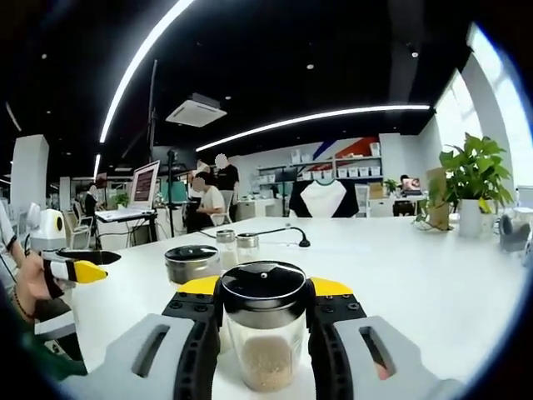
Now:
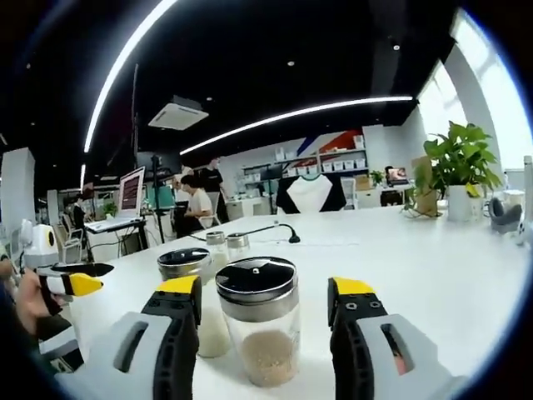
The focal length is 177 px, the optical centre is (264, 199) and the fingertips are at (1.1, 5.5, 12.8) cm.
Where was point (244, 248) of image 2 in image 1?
[253, 249]
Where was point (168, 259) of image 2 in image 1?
[176, 254]
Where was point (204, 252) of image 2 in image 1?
[213, 249]
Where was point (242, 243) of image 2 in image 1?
[252, 244]
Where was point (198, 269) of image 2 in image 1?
[205, 267]
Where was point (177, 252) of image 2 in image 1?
[186, 247]
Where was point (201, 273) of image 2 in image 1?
[210, 272]
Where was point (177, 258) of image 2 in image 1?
[185, 254]
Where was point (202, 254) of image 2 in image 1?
[211, 252]
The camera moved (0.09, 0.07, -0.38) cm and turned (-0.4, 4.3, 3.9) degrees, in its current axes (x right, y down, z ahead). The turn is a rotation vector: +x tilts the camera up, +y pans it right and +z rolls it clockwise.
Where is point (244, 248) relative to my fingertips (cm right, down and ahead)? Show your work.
Match in image 1: (253, 249)
Lens distortion: small
Corrected for the turn = (253, 249) rotated by (0.4, -4.3, -3.9) degrees = (243, 249)
Parallax in x = 243 - 244 = -1 px, too small to triangulate
Depth ≈ 34.8 cm
Right of the camera ≈ -4.1 cm
Down from the camera ≈ 9.9 cm
Offset = (right, down, depth) - fingertips = (-4.1, 9.9, 34.8) - (1.1, 5.5, 12.8) = (-5.2, 4.4, 22.0) cm
Between the fingers? no
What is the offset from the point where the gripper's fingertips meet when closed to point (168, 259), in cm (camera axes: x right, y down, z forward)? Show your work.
Match in image 1: (176, 254)
Lens distortion: too large to triangulate
Depth ≈ 13.9 cm
Right of the camera ≈ -8.8 cm
Down from the camera ≈ 5.5 cm
Offset = (right, down, depth) - fingertips = (-8.8, 5.5, 13.9) - (1.1, 5.5, 12.8) = (-9.9, 0.0, 1.1) cm
Between the fingers? no
